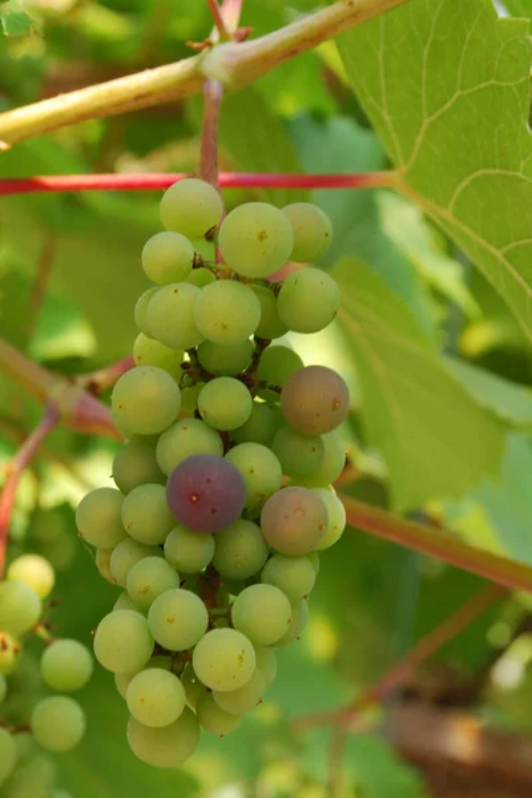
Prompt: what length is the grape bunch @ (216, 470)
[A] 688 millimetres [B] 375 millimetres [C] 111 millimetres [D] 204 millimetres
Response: [C] 111 millimetres

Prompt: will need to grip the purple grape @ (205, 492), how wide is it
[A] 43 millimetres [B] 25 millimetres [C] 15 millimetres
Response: [C] 15 millimetres

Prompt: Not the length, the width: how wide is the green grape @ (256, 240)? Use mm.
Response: 15 millimetres

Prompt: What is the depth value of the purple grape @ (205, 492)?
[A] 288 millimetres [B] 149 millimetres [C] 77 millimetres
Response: [A] 288 millimetres

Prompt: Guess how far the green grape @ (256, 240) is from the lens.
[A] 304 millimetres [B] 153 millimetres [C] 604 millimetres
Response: [A] 304 millimetres

